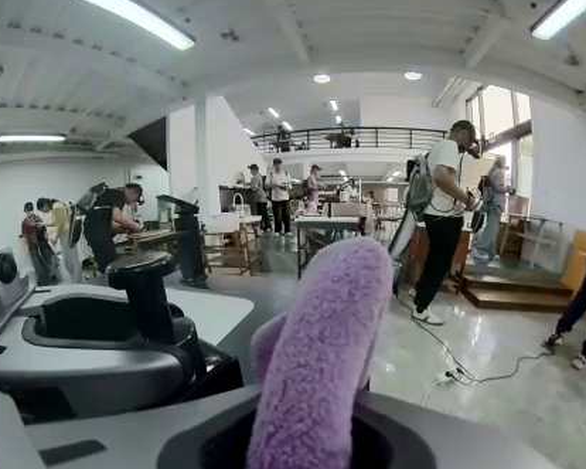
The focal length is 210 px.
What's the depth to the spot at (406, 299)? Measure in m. 2.021
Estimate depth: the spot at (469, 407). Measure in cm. 68.0
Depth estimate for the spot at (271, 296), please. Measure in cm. 40.2
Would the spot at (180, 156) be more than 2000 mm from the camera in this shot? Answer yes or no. yes
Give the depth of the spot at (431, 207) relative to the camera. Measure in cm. 142.7
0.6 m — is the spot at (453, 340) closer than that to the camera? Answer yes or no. no
